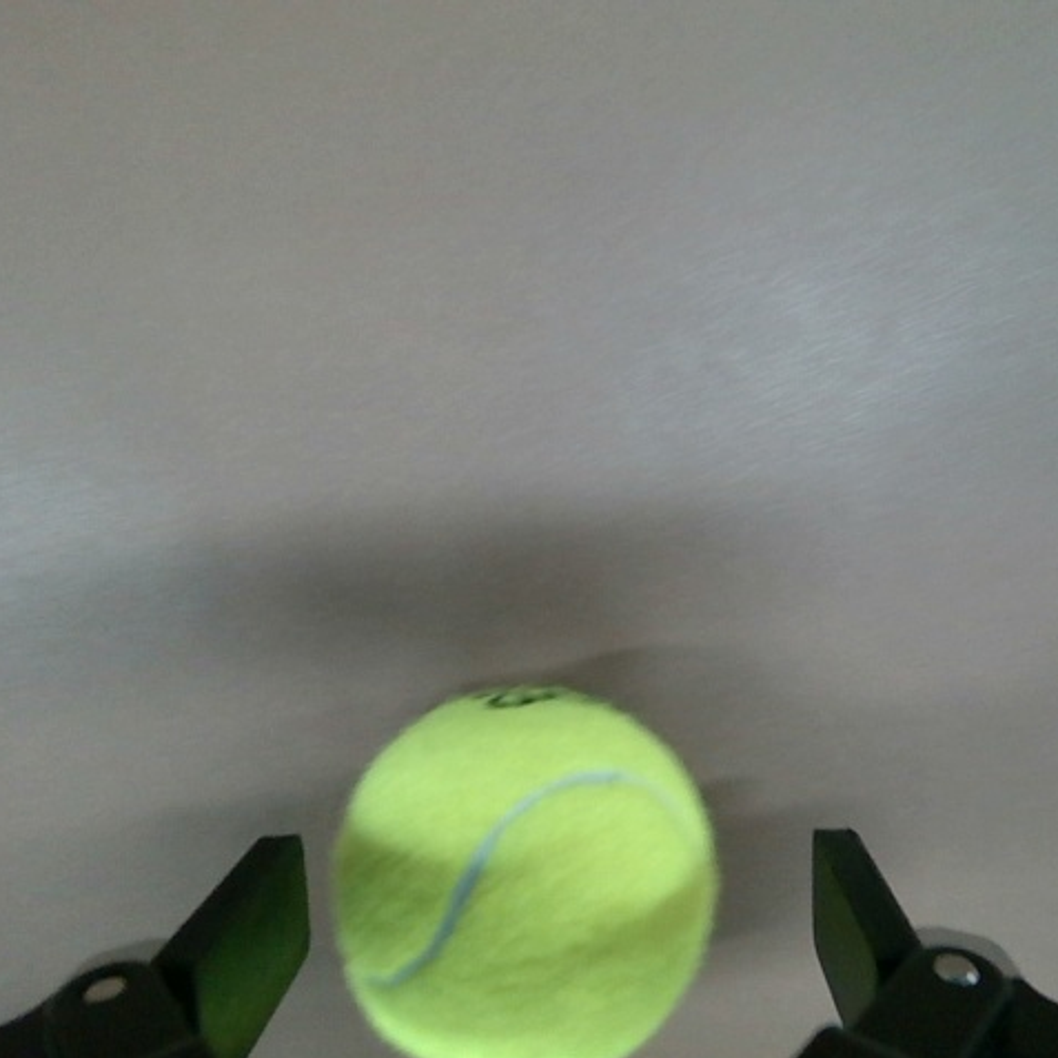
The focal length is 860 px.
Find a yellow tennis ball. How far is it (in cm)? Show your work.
Location: (526, 852)
Edges: (336, 876), (715, 876)
Span in pixels = 715 - 336 = 379 px
Real span ≈ 6.2 cm
Depth = focal length × real span / span in pixels = 860 × 6.2 / 379 = 14.1 cm
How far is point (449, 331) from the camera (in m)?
0.179
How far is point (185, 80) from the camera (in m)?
0.176
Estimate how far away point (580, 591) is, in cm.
18.4
